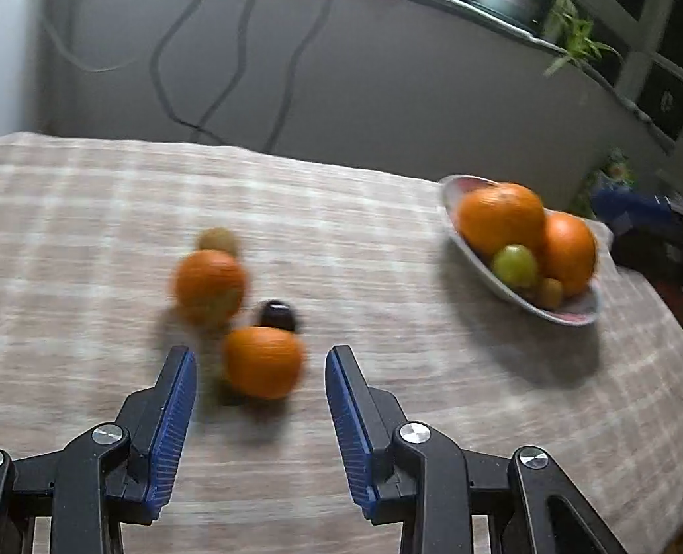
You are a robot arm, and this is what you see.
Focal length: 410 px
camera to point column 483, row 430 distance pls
213 millimetres.

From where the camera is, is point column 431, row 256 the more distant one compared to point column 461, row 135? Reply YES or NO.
NO.

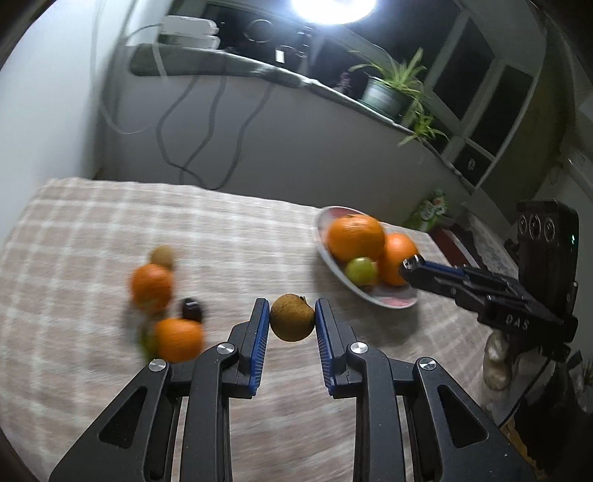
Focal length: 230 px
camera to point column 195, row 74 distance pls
352 millimetres.

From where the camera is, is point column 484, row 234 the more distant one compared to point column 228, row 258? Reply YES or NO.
YES.

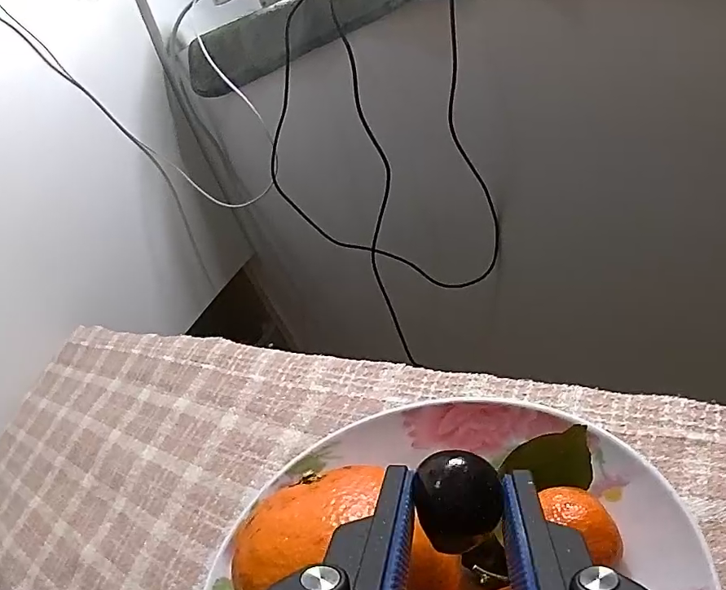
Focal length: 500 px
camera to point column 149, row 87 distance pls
563 millimetres.

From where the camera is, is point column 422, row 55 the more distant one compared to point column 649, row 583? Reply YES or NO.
YES.

